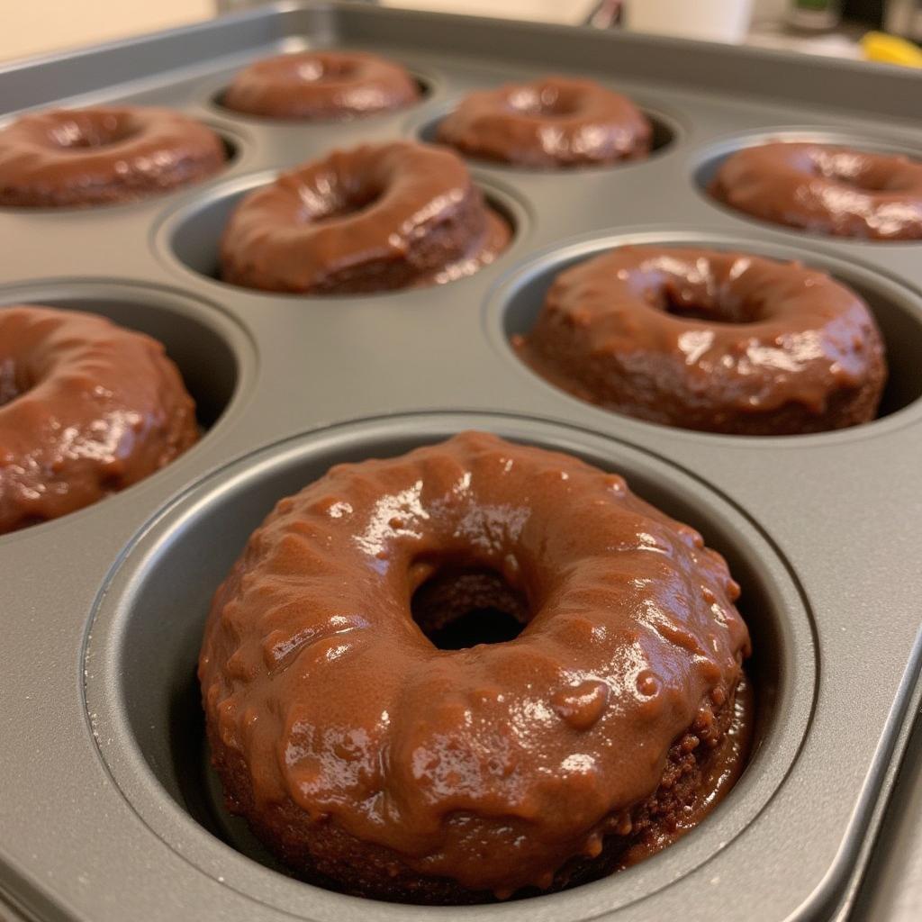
the chocolate glazed donut at x=479, y=713 z distance from camera:
18 cm.
gripper opening for the chocolate glazed donut at x=479, y=713:
7 cm.
